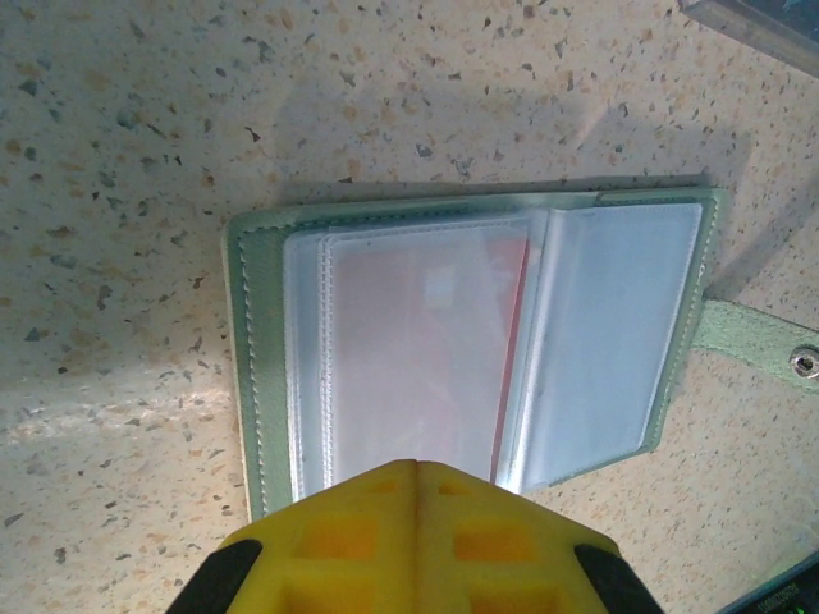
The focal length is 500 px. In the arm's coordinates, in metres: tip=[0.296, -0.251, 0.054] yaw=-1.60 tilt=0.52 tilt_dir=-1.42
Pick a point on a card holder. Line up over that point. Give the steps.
Card holder: at (254, 357)
Spot straight below the gripper: (347, 400)
Error right in the picture: about -0.020 m
Error up in the picture: about 0.016 m
Picture right, in the arm's axes = (cos(yaw), sin(yaw)) = (cos(-1.60), sin(-1.60)) = (-0.029, -1.000)
Picture up, in the arm's axes = (-sin(yaw), cos(yaw)) = (1.000, -0.029)
Move = error right * picture right + error up * picture up = -0.020 * (-0.029, -1.000) + 0.016 * (1.000, -0.029) = (0.017, 0.020) m
New position = tip + move = (0.296, -0.251) + (0.017, 0.020) = (0.313, -0.231) m
Distance to move = sqrt(0.017^2 + 0.020^2) = 0.026 m
Lined up to begin with (within 0.02 m)? 0.026 >= 0.02, so no
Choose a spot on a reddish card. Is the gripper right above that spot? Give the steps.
Reddish card: at (422, 346)
Spot straight below the gripper: (347, 400)
Error right in the picture: about 0.020 m
Error up in the picture: about 0.012 m
Picture right, in the arm's axes = (cos(yaw), sin(yaw)) = (cos(-1.60), sin(-1.60)) = (-0.029, -1.000)
Picture up, in the arm's axes = (-sin(yaw), cos(yaw)) = (1.000, -0.029)
Move = error right * picture right + error up * picture up = 0.020 * (-0.029, -1.000) + 0.012 * (1.000, -0.029) = (0.011, -0.020) m
New position = tip + move = (0.296, -0.251) + (0.011, -0.020) = (0.307, -0.271) m
Distance to move = sqrt(0.011^2 + (-0.020)^2) = 0.023 m
Lined up (within 0.02 m)? 0.023 >= 0.02, so no
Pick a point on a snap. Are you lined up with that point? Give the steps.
Snap: at (805, 363)
Spot straight below the gripper: (347, 400)
Error right in the picture: about 0.152 m
Error up in the picture: about -0.015 m, ignoring height (the point only appears above the landing spot because of the viewpoint)
Picture right, in the arm's axes = (cos(yaw), sin(yaw)) = (cos(-1.60), sin(-1.60)) = (-0.029, -1.000)
Picture up, in the arm's axes = (-sin(yaw), cos(yaw)) = (1.000, -0.029)
Move = error right * picture right + error up * picture up = 0.152 * (-0.029, -1.000) + (-0.015) * (1.000, -0.029) = (-0.019, -0.152) m
New position = tip + move = (0.296, -0.251) + (-0.019, -0.152) = (0.277, -0.403) m
Distance to move = sqrt((-0.019)^2 + (-0.152)^2) = 0.153 m
Lined up (within 0.02 m)? 0.153 >= 0.02, so no
